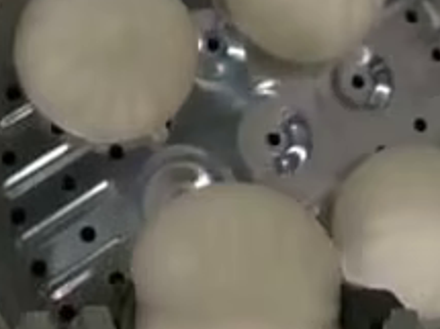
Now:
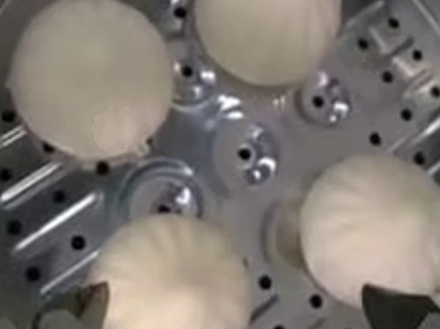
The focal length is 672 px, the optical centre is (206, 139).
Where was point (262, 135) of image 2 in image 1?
[295, 119]
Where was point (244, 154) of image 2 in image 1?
[273, 140]
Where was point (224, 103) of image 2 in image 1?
[253, 81]
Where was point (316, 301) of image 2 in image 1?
hidden
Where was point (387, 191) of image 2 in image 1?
[433, 187]
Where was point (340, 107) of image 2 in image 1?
[382, 88]
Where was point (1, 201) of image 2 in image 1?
[4, 187]
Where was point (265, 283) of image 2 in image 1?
hidden
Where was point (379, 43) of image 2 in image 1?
[430, 17]
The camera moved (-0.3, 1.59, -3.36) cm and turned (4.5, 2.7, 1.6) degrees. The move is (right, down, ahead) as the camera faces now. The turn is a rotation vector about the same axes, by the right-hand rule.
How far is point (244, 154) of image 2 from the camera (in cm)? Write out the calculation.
Same point in image 1: (273, 140)
Lens distortion: small
Corrected for the turn = (273, 140) rotated by (-4.5, -2.7, -1.6) degrees = (242, 191)
Parallax in y = 191 - 154 = 37 px
Pixels from centre = 191 - 139 = 52 px
Depth = (focal length · move down - pixels from centre · move ahead) / parallax = (672 · 1.59 - 52 · (-3.36)) / 37 = (1068.48 - (-174.72)) / 37 = 1243.2 / 37 = 33.6 cm
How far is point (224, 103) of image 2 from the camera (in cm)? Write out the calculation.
Same point in image 1: (253, 81)
Lens distortion: small
Corrected for the turn = (253, 81) rotated by (-4.5, -2.7, -1.6) degrees = (220, 133)
Parallax in y = 133 - 103 = 30 px
Pixels from centre = 133 - 139 = -6 px
Depth = (focal length · move down - pixels from centre · move ahead) / parallax = (672 · 1.59 - (-6) · (-3.36)) / 30 = (1068.48 - 20.16) / 30 = 1048.32 / 30 = 34.9 cm
